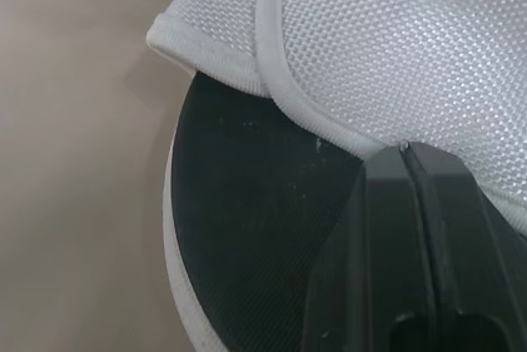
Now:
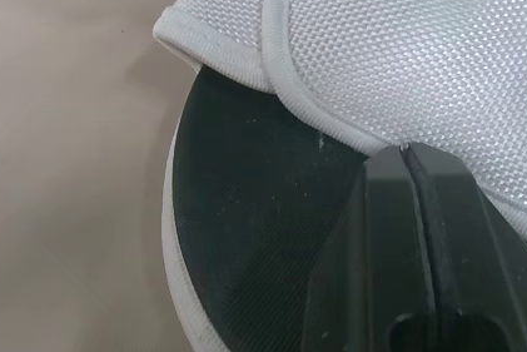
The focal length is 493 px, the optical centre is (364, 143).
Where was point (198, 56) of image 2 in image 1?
[192, 63]
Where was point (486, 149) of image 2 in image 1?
[482, 147]
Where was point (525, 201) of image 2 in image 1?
[524, 196]
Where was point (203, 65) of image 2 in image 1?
[198, 72]
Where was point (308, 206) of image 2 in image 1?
[311, 205]
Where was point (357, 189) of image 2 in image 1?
on the gripper
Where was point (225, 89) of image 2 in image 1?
[225, 91]
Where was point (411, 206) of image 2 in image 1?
on the gripper
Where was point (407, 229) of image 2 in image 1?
on the gripper
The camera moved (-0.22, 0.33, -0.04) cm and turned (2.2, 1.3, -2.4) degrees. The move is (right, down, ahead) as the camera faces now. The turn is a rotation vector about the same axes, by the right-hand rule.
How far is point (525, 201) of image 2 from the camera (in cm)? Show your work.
Match in image 1: (524, 196)
Lens distortion: small
Without the rotation = (524, 196) rotated by (-2.2, -1.3, 2.4) degrees = (510, 221)
Disparity in y = 221 - 201 = 20 px
Pixels from centre = 221 - 143 = 78 px
Depth = (focal length * move down - pixels from centre * move ahead) / disparity = (493 * 0.33 - 78 * (-0.04)) / 20 = (162.69 - (-3.12)) / 20 = 165.81 / 20 = 8.3 cm
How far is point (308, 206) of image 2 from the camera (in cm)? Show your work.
Match in image 1: (311, 205)
Lens distortion: small
Without the rotation = (311, 205) rotated by (-2.2, -1.3, 2.4) degrees = (296, 222)
Disparity in y = 222 - 206 = 16 px
Pixels from centre = 222 - 143 = 79 px
Depth = (focal length * move down - pixels from centre * move ahead) / disparity = (493 * 0.33 - 79 * (-0.04)) / 16 = (162.69 - (-3.16)) / 16 = 165.85 / 16 = 10.4 cm
